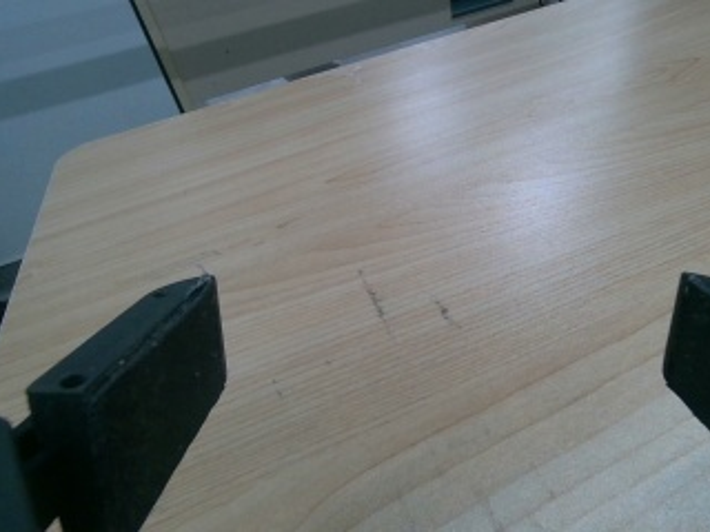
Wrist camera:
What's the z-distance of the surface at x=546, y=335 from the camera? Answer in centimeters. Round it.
Depth: 15 centimeters.
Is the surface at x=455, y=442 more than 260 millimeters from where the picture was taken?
no
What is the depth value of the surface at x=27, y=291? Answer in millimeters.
237 millimeters from the camera.
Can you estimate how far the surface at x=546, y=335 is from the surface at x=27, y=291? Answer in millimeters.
They're about 233 millimeters apart.
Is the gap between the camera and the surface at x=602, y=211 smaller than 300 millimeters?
yes
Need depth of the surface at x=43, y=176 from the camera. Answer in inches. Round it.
Around 47 inches.
